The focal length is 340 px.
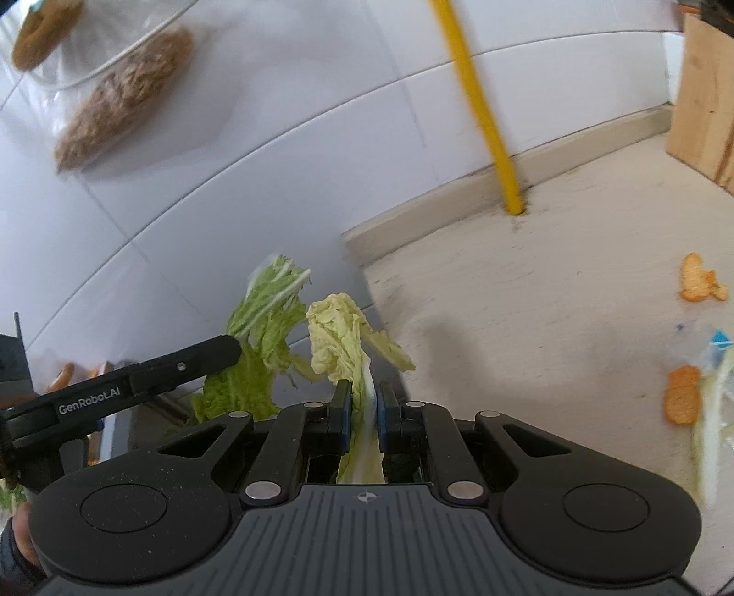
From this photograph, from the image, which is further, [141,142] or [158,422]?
[158,422]

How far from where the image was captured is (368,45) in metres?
0.23

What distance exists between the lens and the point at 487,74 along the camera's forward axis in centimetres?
26.3

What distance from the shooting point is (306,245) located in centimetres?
35.8

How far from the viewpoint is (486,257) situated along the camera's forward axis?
1.009 ft

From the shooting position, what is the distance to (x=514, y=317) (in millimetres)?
256

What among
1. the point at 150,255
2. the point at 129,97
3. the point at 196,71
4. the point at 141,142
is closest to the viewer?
the point at 129,97

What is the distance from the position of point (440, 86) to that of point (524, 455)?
32.1 centimetres

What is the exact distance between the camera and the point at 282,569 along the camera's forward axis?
0.127 ft

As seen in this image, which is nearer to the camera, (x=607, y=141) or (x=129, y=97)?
(x=129, y=97)

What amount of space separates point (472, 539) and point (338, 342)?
111mm

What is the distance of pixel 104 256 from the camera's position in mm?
295

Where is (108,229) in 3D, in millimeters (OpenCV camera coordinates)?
(-277, -90, 278)

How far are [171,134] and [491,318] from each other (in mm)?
325

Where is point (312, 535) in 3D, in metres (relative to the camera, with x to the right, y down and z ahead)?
(-0.009, 0.036, 0.046)

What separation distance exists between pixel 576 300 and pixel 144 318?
0.47 metres

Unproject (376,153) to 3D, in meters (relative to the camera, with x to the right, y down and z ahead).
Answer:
(0.007, -0.155, 0.306)

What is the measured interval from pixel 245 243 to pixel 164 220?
0.304 feet

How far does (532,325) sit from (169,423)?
0.51m

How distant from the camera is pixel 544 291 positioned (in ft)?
0.85

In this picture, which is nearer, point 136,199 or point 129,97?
point 129,97

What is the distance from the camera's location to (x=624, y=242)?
0.25 m

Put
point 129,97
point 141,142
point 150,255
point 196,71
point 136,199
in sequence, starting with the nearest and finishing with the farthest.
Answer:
point 129,97
point 196,71
point 141,142
point 136,199
point 150,255
